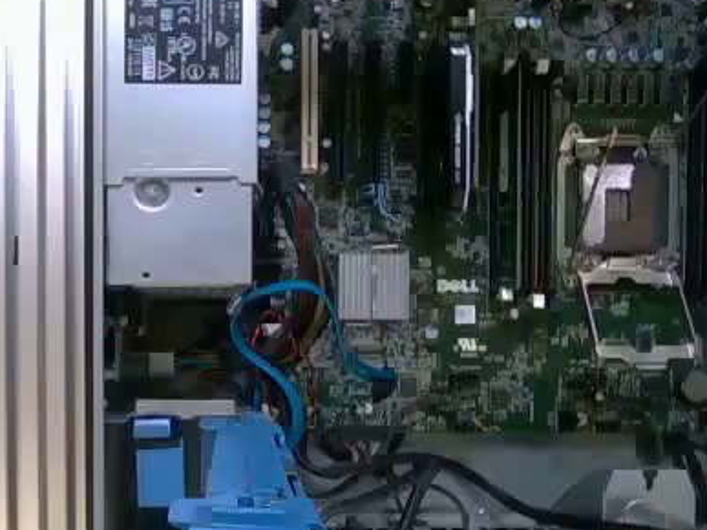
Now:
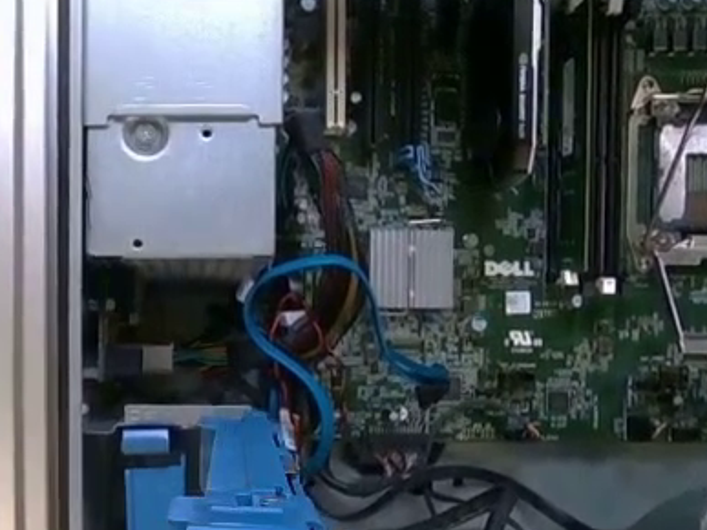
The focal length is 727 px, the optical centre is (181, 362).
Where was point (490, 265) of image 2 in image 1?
[442, 283]
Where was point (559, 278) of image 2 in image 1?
[499, 294]
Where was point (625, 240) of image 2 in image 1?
[555, 261]
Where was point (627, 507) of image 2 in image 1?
[556, 486]
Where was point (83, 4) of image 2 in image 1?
[103, 91]
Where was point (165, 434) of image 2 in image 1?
[167, 422]
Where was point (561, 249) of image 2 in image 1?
[500, 269]
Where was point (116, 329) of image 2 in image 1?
[128, 340]
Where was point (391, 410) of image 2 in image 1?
[358, 405]
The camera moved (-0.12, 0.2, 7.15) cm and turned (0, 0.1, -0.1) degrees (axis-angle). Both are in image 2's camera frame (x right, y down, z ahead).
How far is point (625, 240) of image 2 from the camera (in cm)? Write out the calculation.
Same point in image 1: (555, 261)
Lens distortion: small
Corrected for the turn = (555, 261) rotated by (0, -0.1, 0.1) degrees = (554, 262)
Disparity in x = 554 - 625 = -71 px
Pixels from centre = 554 - 181 = 373 px
Depth = (focal length · move right - pixels from centre · move ahead) / disparity = (727 · (-0.12) - 373 · 7.15) / (-71) = (-87.24 - 2666.95) / (-71) = -2754.19 / (-71) = 38.8 cm
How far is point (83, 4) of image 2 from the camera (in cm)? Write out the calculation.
Same point in image 1: (103, 91)
Lens distortion: small
Corrected for the turn = (103, 91) rotated by (0, -0.1, 0.1) degrees = (102, 91)
Disparity in y = 91 - 4 = 87 px
Pixels from centre = 91 - 362 = -271 px
Depth = (focal length · move down - pixels from centre · move ahead) / disparity = (727 · 0.2 - (-271) · 7.15) / 87 = (145.4 - (-1937.65)) / 87 = 2083.05 / 87 = 23.9 cm
